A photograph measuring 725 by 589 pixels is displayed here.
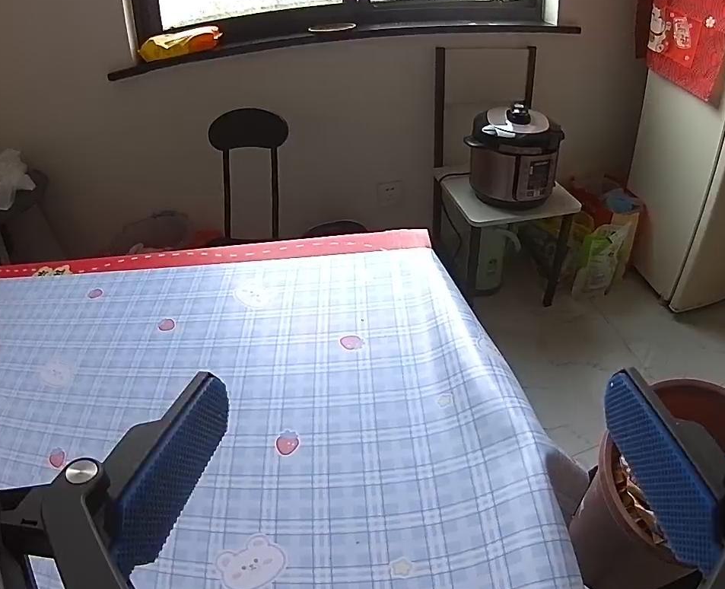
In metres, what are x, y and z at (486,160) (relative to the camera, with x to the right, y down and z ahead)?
(0.358, -0.387, 1.285)

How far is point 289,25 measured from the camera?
1.317 metres

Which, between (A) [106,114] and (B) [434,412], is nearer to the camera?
(B) [434,412]

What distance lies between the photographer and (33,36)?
1035mm

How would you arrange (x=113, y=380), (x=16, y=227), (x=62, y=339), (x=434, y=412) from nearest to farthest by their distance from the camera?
(x=434, y=412) → (x=113, y=380) → (x=62, y=339) → (x=16, y=227)

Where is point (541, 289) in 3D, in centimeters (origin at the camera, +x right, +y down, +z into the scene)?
(68.1, -1.0, 170.5)

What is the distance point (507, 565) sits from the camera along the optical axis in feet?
1.102

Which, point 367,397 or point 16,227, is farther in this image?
point 16,227

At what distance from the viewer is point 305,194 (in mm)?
1606

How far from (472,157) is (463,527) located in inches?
46.29

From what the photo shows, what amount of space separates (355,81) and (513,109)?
50.6 centimetres

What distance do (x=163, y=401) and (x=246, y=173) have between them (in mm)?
1107

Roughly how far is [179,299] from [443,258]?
1.299 m

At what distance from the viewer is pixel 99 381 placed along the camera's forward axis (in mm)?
558

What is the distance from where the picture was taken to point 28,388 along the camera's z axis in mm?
544

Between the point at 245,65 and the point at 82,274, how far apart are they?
855 millimetres

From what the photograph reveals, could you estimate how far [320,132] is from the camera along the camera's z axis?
1.466 meters

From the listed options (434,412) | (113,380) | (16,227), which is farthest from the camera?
(16,227)

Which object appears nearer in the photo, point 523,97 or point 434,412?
point 434,412

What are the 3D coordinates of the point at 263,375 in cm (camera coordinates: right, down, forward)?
(-12.1, 10.0, 55.9)

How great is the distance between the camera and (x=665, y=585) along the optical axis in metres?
0.507

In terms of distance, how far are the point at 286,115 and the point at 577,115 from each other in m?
1.084

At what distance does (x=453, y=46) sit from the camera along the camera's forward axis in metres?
1.343
